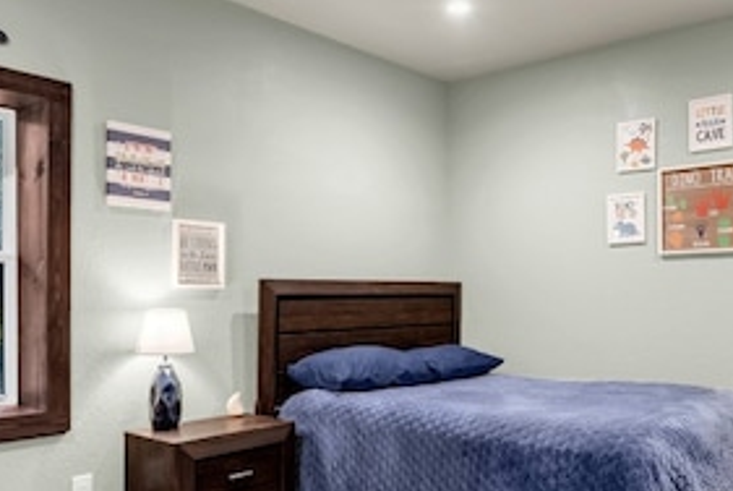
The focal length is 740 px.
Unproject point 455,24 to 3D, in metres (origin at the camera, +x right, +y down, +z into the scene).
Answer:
(0.52, -1.21, 4.18)

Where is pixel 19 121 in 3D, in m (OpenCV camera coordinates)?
(-1.40, -0.50, 3.41)

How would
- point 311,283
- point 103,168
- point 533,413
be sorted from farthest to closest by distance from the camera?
1. point 311,283
2. point 103,168
3. point 533,413

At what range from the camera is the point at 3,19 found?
3.27 meters

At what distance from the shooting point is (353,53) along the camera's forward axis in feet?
15.4

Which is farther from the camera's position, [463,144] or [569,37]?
[463,144]

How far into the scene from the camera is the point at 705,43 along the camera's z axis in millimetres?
3892

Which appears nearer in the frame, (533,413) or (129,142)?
(533,413)

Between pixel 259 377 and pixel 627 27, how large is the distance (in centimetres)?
277

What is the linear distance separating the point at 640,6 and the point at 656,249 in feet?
4.25

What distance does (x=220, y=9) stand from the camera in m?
3.99

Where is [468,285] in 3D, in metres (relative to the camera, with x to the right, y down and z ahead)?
(0.73, 0.29, 5.07)

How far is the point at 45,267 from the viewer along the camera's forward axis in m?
3.27

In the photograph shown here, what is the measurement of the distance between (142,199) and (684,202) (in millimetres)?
2766

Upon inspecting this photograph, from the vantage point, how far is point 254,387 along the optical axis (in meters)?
3.98

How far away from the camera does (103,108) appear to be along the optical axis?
352 centimetres

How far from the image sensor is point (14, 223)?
3.38 metres

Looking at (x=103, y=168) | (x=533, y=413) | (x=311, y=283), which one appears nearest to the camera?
(x=533, y=413)

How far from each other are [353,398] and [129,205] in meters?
1.34

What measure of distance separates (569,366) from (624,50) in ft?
6.27

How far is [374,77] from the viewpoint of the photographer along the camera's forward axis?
15.7 feet

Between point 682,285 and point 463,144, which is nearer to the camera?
point 682,285

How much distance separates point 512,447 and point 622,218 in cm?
197
